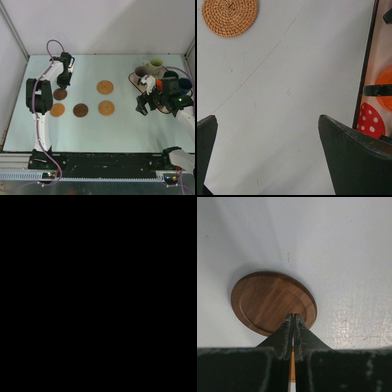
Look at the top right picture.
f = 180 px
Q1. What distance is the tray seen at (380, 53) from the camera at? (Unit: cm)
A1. Approx. 30.8cm.

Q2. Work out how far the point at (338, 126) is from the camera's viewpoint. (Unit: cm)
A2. Approx. 11.7cm.

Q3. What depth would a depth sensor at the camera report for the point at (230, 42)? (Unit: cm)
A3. Approx. 29.5cm.

